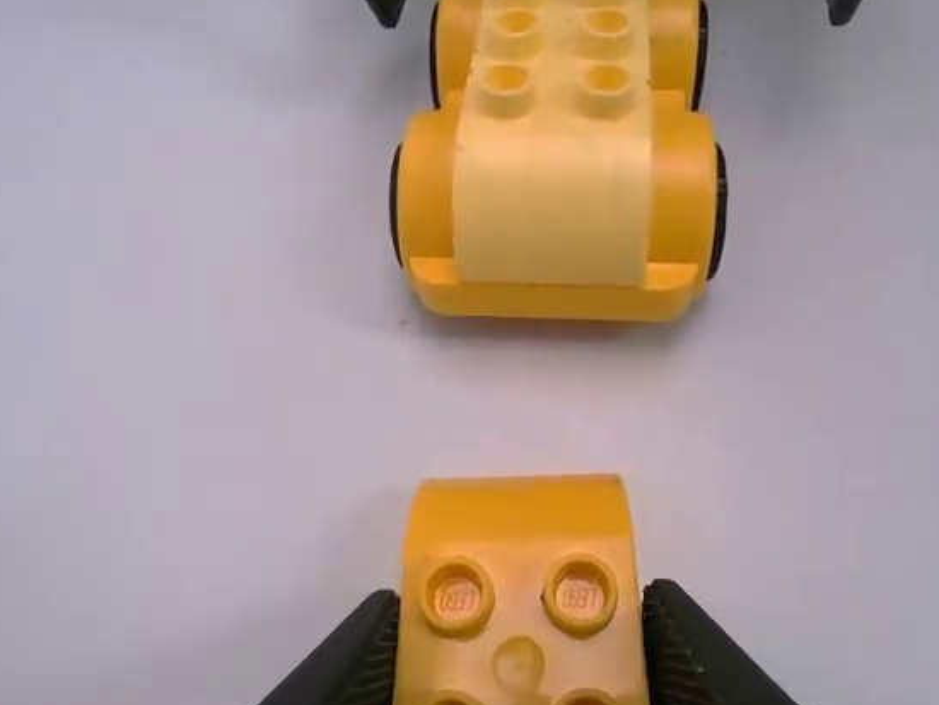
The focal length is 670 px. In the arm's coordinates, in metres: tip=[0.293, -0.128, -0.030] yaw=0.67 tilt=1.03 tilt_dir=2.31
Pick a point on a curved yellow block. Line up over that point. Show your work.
Curved yellow block: at (514, 528)
Where the gripper would land: (525, 622)
Error right in the picture ≈ 0.000 m
Error up in the picture ≈ 0.010 m
Picture right, in the arm's axes = (cos(yaw), sin(yaw)) = (cos(0.67), sin(0.67)) = (0.784, 0.621)
Picture up, in the arm's axes = (-sin(yaw), cos(yaw)) = (-0.621, 0.784)
Move = error right * picture right + error up * picture up = 0.000 * (0.784, 0.621) + 0.010 * (-0.621, 0.784) = (-0.006, 0.008) m
Target = tip + move = (0.293, -0.128) + (-0.006, 0.008) = (0.287, -0.120) m
Length of the move = sqrt((-0.006)^2 + 0.008^2) = 0.010 m
Already lined up (within 0.02 m)? 0.010 < 0.02, so yes
